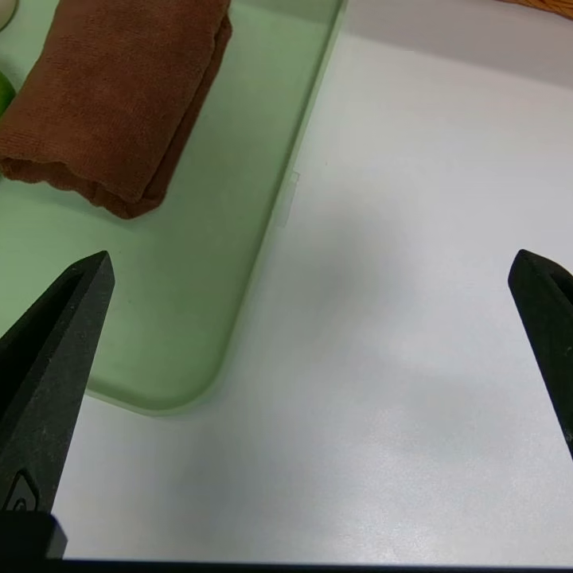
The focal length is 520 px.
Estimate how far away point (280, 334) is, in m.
0.261
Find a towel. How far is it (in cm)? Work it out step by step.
Pixel: (89, 136)
Endpoints: (39, 56), (195, 121)
Span in pixels = √((195 − 39)² + (121 − 56)²) = 169 px
Real span ≈ 7.8 cm
Distance = focal length × real span / span in pixels = 520 × 7.8 / 169 = 24.0 cm
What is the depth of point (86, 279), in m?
0.103
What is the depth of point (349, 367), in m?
0.257
